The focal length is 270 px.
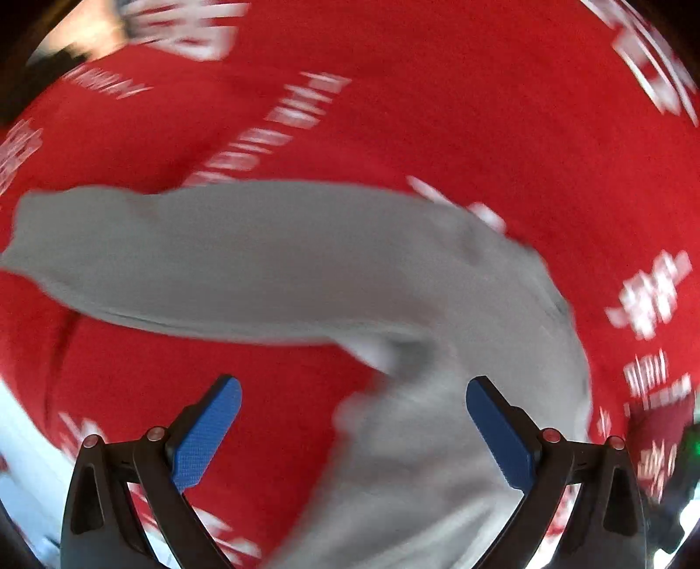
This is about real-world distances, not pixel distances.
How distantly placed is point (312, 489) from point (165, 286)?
0.564 ft

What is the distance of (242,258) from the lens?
171mm

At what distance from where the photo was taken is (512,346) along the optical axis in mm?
240

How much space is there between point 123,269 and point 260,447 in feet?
0.520

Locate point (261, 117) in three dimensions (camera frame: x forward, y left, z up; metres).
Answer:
(0.227, 0.096, 0.190)

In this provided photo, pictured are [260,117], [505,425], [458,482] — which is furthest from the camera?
[260,117]

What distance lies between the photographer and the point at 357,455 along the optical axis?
0.548 feet

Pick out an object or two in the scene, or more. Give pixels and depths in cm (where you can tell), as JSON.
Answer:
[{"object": "white strip", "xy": [18, 438]}, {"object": "grey sleeve", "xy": [245, 258], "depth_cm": 17.2}]

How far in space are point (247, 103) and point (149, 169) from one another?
130 mm

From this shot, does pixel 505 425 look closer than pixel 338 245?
Yes

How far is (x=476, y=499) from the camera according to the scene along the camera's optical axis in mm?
178

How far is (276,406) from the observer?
16.0cm

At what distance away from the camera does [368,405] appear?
0.589 ft

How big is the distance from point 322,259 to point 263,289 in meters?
0.046

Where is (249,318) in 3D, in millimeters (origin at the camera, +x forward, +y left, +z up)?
(165, 66, -13)

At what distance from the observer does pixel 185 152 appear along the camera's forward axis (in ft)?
0.632

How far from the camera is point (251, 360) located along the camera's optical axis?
163 mm

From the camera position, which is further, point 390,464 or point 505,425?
point 390,464
